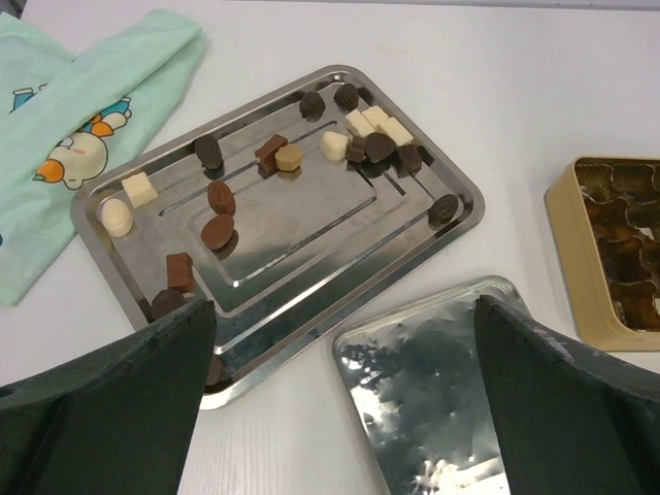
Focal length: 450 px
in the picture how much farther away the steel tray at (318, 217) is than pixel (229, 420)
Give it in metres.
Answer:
0.085 metres
